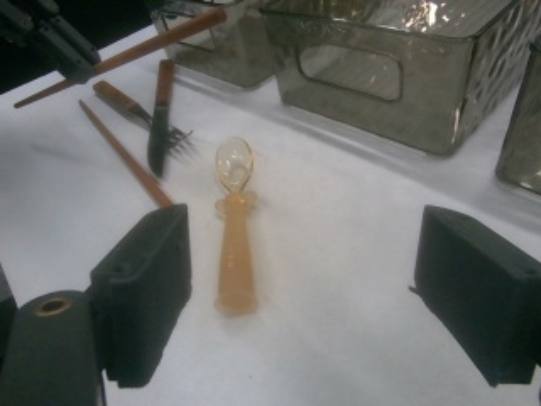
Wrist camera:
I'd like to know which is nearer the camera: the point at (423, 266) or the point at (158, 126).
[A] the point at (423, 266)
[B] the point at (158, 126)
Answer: [A]
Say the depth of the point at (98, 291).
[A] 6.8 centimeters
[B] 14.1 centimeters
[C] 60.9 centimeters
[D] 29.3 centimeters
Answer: [A]
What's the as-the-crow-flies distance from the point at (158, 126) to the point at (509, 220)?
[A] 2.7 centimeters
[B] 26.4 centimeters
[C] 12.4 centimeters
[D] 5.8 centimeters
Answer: [B]
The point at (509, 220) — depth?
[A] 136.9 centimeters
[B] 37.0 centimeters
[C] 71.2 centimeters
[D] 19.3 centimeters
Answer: [D]
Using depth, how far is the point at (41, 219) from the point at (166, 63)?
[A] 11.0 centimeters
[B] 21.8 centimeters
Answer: [B]
